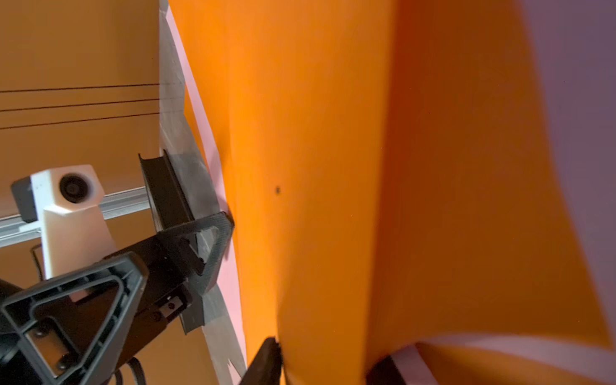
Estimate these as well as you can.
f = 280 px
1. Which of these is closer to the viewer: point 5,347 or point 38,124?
point 5,347
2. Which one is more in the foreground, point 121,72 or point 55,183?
point 55,183
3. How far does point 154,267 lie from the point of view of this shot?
~25.1cm
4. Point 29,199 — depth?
~21.7cm
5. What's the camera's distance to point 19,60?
~30.8cm
